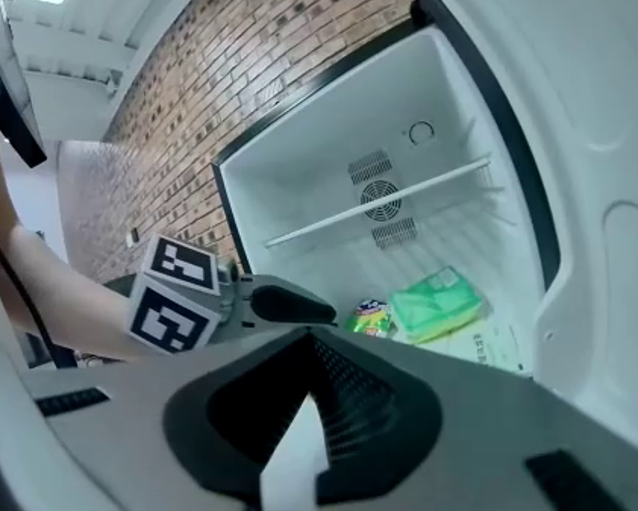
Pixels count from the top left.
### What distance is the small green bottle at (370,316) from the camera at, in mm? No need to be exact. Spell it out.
four hundred fifty millimetres

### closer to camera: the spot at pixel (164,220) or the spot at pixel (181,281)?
the spot at pixel (181,281)

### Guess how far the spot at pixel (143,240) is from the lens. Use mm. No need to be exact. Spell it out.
one thousand three hundred eighty millimetres

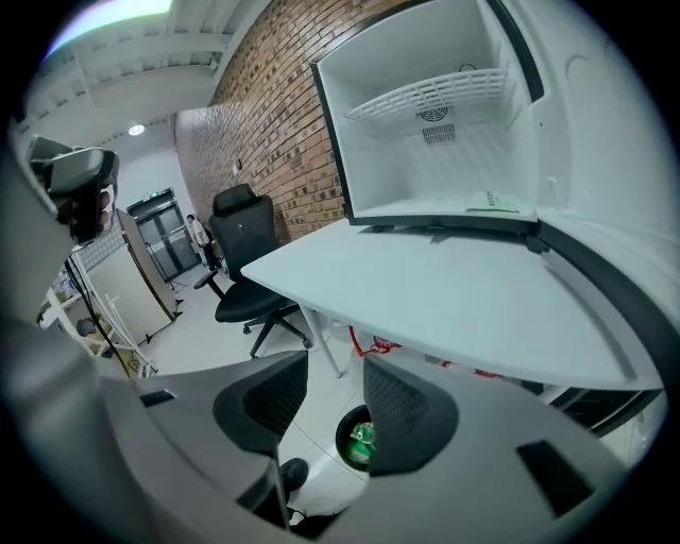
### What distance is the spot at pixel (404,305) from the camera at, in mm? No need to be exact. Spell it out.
one hundred eighty-one millimetres

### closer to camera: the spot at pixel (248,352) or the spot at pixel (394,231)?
the spot at pixel (394,231)

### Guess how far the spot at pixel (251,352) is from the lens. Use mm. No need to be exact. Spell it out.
one thousand forty-three millimetres

